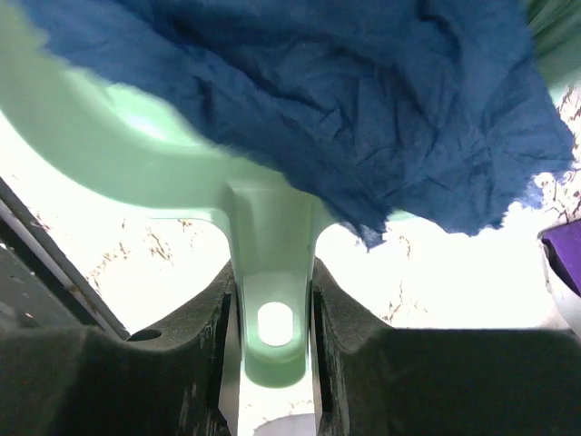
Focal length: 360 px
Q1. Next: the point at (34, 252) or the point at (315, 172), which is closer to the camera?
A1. point at (315, 172)

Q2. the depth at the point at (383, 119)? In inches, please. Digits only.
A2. 3.5

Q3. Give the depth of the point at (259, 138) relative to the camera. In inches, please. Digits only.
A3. 3.7

